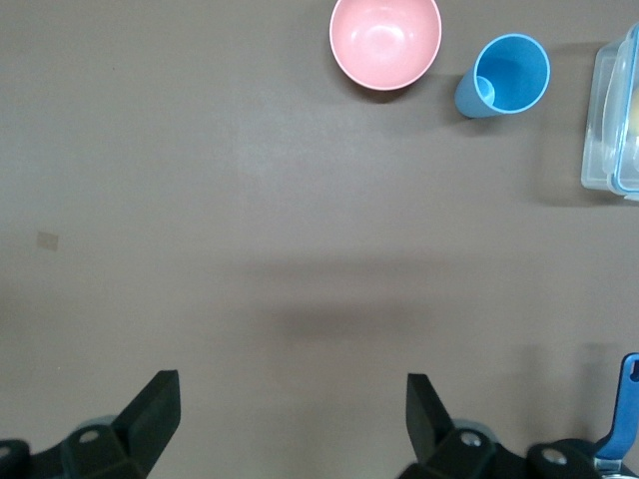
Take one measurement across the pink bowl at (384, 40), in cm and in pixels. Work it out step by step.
Real size: about 13.1 cm
Edges: (331, 45), (438, 45)
Size in pixels = 438 - 331 = 107 px
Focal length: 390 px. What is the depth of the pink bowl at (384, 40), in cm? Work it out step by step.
Depth = focal length * real size / size in pixels = 390 * 13.1 / 107 = 47.7 cm
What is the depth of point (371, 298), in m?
0.56
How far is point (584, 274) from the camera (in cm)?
55.6
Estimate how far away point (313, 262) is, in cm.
55.6
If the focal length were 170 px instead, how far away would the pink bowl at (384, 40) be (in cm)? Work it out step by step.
Depth = focal length * real size / size in pixels = 170 * 13.1 / 107 = 20.8 cm
